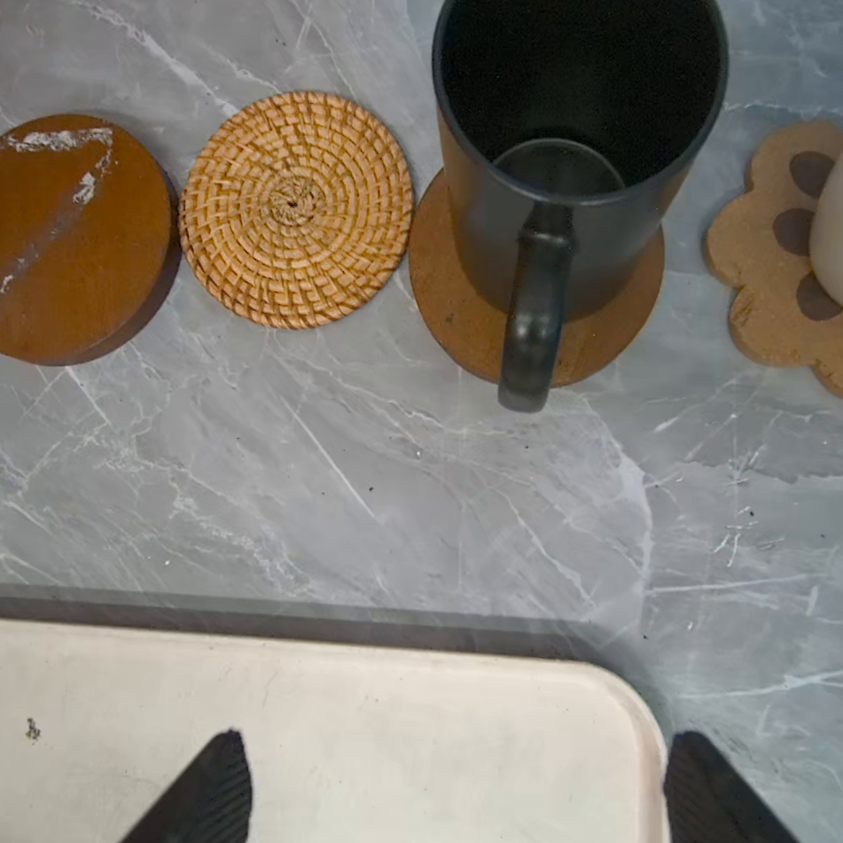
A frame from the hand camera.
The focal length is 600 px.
### Determine whether the tan rattan coaster @ 295,201 is wider than 20 centimetres. (yes/no)
No

### What distance separates the black cup @ 579,35 from the glossy brown coaster @ 58,256 in centimetres? Roughly is fine. Write numbers in words.
Twenty-four centimetres

### Nearer to camera: the black cup @ 579,35, or the glossy brown coaster @ 58,256?
The black cup

